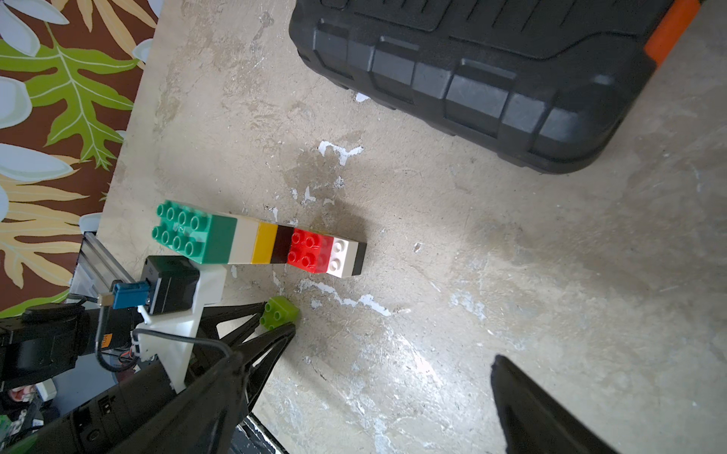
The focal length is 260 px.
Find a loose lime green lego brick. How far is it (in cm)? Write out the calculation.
Position in the image: (280, 310)
Edges: (261, 317), (295, 305)
Span in pixels = √((295 - 261)² + (317 - 305)²) = 36 px
Physical span ≈ 4.0 cm
Depth = focal length · physical span / span in pixels = 260 · 4.0 / 36 = 28.9 cm
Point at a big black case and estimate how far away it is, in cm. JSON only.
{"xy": [491, 71], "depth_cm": 15.3}
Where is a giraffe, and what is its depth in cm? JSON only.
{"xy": [259, 243], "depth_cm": 20.2}
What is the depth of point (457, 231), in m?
0.23
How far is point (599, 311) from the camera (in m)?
0.18
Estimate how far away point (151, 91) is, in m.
0.52
